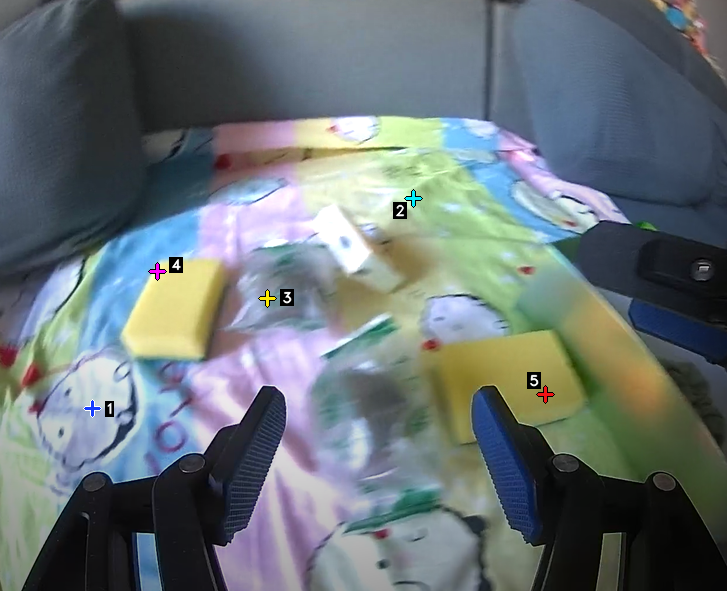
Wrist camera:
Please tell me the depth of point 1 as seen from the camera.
0.213 meters

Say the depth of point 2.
0.434 meters

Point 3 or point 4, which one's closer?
point 3

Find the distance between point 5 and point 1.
0.336 meters

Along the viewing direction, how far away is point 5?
0.213 meters

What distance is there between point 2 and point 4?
0.304 meters

